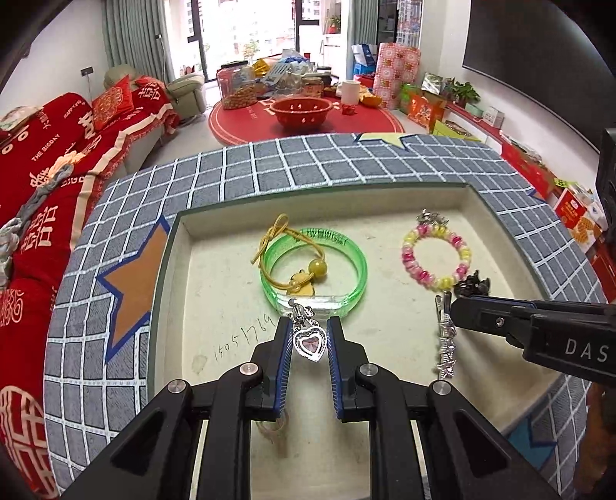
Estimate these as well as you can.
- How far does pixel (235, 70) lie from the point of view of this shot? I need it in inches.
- 31.4 inches
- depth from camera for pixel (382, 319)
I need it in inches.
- 6.0 inches
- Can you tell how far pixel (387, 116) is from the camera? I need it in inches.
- 28.1 inches
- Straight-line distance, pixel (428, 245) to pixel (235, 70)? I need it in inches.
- 45.8 inches
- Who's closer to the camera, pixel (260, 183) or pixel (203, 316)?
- Pixel (203, 316)
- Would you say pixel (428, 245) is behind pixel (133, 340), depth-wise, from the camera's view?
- Yep
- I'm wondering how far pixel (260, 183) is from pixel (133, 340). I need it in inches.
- 7.9 inches
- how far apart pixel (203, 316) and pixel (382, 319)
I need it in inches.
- 4.9 inches
